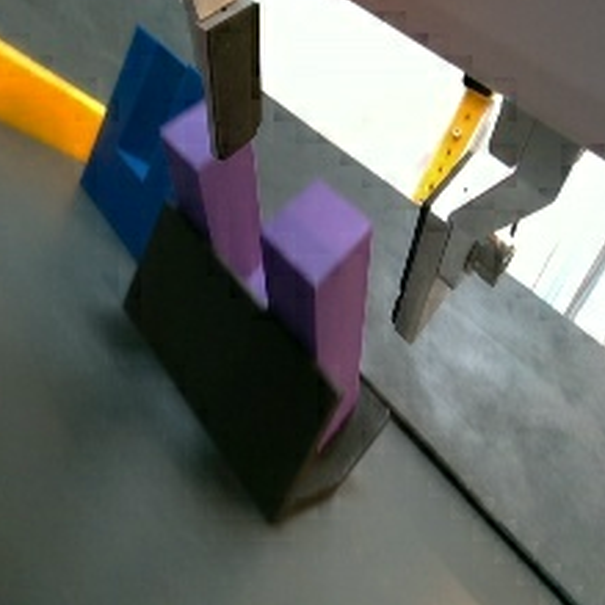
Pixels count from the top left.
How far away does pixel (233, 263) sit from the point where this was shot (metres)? Depth: 0.221m.
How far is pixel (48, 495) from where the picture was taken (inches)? About 4.5in from the camera.
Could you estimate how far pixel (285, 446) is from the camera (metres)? Depth: 0.169m.
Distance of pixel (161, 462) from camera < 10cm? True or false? False
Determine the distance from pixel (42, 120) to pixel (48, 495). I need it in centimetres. My estimate is 29.8cm.
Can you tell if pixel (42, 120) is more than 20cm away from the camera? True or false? True
